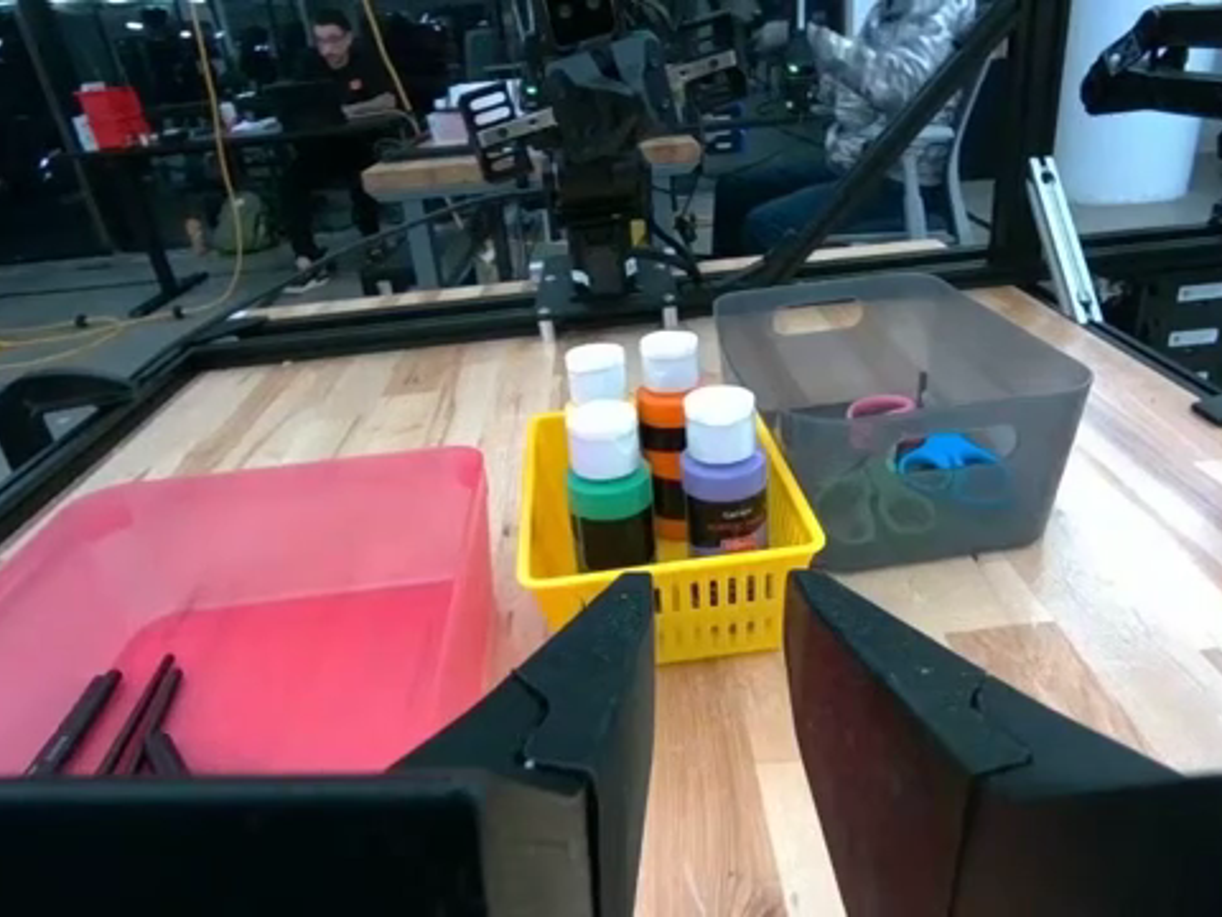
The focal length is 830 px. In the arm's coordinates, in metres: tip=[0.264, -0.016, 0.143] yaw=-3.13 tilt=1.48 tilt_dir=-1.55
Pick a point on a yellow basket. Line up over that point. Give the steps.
Yellow basket: pixel (719, 594)
Spot straight below the gripper: below the image
Gap right in the image: about 0.002 m
Gap up in the image: about 0.171 m
Image right, in the arm's axes = (cos(yaw), sin(yaw)) = (cos(-3.13), sin(-3.13)) = (-1.000, -0.012)
Image up, in the arm's axes = (-sin(yaw), cos(yaw)) = (0.012, -1.000)
Move = gap right * image right + gap up * image up = 0.002 * (-1.000, -0.012) + 0.171 * (0.012, -1.000) = (0.000, -0.171) m
Goal = tip + move = (0.264, -0.016) + (0.000, -0.171) = (0.264, -0.187) m
Length of the move = sqrt(0.000^2 + (-0.171)^2) = 0.171 m
Lined up before the move (within 0.02 m)? 0.171 >= 0.02, so no
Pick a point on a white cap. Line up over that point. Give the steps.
White cap: pixel (719, 406)
Spot straight below the gripper: below the image
Gap right in the image: about 0.008 m
Gap up in the image: about 0.201 m
Image right, in the arm's axes = (cos(yaw), sin(yaw)) = (cos(-3.13), sin(-3.13)) = (-1.000, -0.012)
Image up, in the arm's axes = (-sin(yaw), cos(yaw)) = (0.012, -1.000)
Move = gap right * image right + gap up * image up = 0.008 * (-1.000, -0.012) + 0.201 * (0.012, -1.000) = (-0.006, -0.201) m
Goal = tip + move = (0.264, -0.016) + (-0.006, -0.201) = (0.258, -0.217) m
Length of the move = sqrt((-0.006)^2 + (-0.201)^2) = 0.201 m
Lined up before the move (within 0.02 m)? 0.201 >= 0.02, so no
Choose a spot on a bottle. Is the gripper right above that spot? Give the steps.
Bottle: pixel (726, 467)
Spot straight below the gripper: below the image
Gap right in the image: about 0.009 m
Gap up in the image: about 0.194 m
Image right, in the arm's axes = (cos(yaw), sin(yaw)) = (cos(-3.13), sin(-3.13)) = (-1.000, -0.012)
Image up, in the arm's axes = (-sin(yaw), cos(yaw)) = (0.012, -1.000)
Move = gap right * image right + gap up * image up = 0.009 * (-1.000, -0.012) + 0.194 * (0.012, -1.000) = (-0.007, -0.194) m
Goal = tip + move = (0.264, -0.016) + (-0.007, -0.194) = (0.257, -0.210) m
Length of the move = sqrt((-0.007)^2 + (-0.194)^2) = 0.194 m
Lined up (within 0.02 m)? 0.194 >= 0.02, so no
